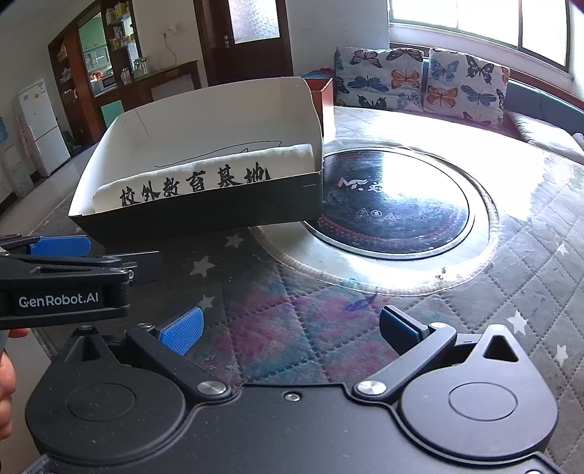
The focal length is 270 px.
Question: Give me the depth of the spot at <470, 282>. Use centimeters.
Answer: 20.4 centimeters

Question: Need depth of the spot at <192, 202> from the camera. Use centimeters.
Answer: 23.7 centimeters

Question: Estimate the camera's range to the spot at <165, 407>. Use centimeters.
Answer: 4.4 centimeters

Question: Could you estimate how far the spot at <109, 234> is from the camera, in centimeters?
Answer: 26.3 centimeters

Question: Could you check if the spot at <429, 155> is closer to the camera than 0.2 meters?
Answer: No

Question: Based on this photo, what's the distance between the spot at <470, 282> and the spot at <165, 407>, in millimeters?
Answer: 245 millimeters

